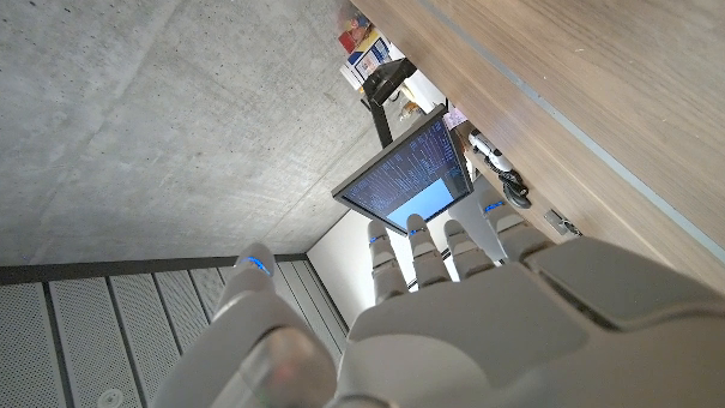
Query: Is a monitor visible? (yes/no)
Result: yes
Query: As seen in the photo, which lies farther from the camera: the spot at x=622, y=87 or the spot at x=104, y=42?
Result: the spot at x=104, y=42
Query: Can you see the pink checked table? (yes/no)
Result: no
